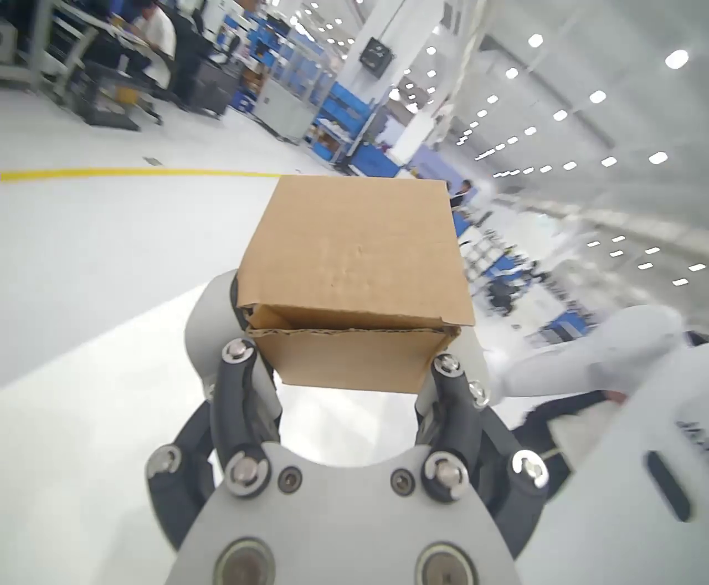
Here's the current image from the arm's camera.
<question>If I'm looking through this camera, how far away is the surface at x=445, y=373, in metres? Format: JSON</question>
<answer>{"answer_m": 0.09}</answer>
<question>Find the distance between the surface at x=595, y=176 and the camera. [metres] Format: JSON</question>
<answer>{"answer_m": 5.96}</answer>
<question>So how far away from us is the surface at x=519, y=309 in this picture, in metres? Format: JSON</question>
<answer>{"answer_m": 6.19}</answer>
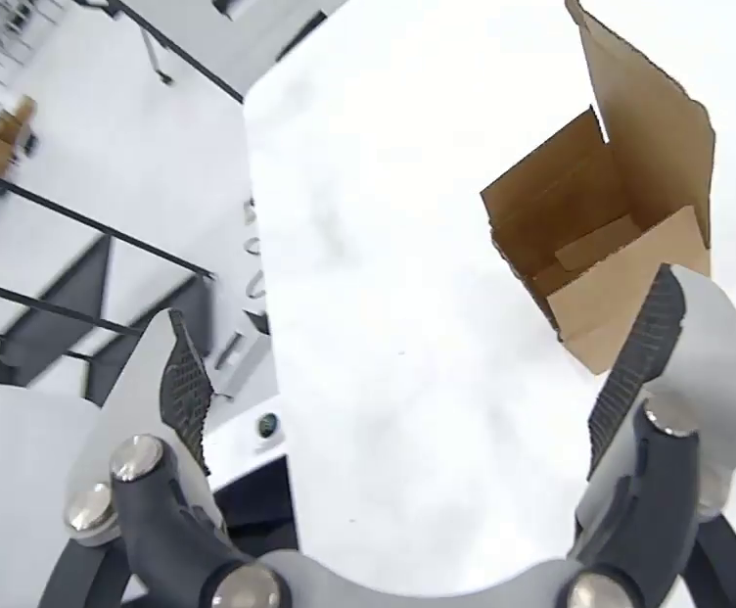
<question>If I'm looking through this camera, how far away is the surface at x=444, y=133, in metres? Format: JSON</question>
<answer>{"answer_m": 0.42}</answer>
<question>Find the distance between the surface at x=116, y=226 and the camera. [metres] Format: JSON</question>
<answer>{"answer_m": 2.42}</answer>
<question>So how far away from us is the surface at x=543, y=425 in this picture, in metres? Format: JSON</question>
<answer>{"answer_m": 0.29}</answer>
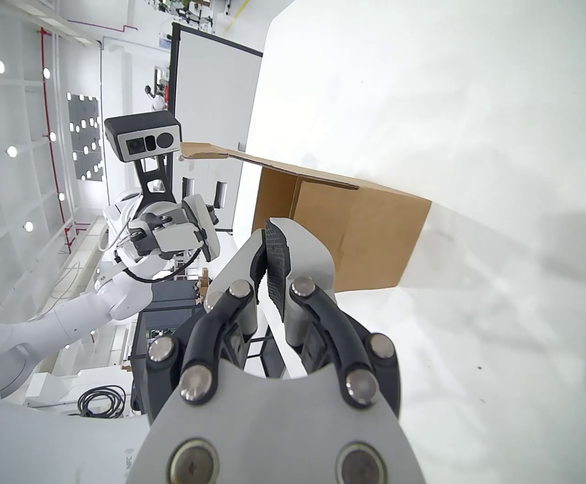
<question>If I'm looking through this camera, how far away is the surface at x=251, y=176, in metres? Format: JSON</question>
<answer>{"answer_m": 0.57}</answer>
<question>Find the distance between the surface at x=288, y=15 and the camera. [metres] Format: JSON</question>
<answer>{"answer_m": 0.42}</answer>
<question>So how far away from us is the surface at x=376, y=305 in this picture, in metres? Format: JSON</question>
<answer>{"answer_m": 0.21}</answer>
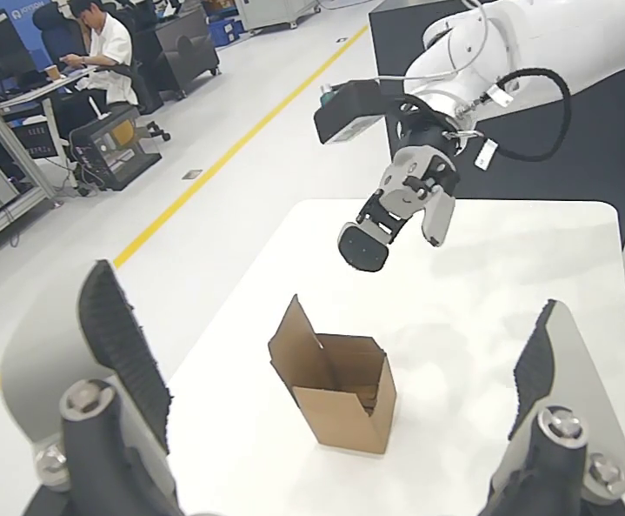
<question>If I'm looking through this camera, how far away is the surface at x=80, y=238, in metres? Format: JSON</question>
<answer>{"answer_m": 2.59}</answer>
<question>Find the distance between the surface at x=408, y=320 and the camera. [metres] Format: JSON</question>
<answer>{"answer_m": 0.59}</answer>
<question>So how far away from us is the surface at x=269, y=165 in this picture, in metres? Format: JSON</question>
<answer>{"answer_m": 2.68}</answer>
